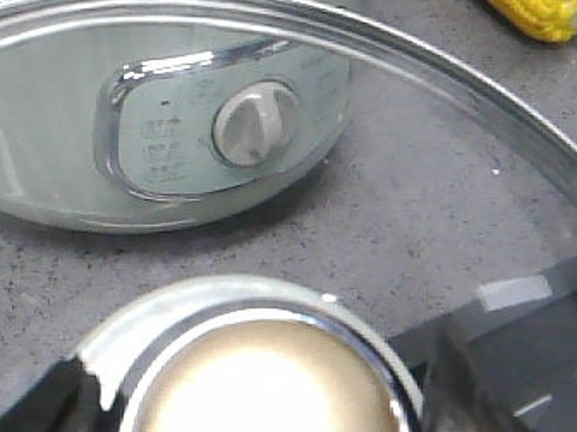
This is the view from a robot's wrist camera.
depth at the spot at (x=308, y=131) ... 38.0 centimeters
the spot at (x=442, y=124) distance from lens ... 49.6 centimeters
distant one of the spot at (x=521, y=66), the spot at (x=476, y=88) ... the spot at (x=521, y=66)
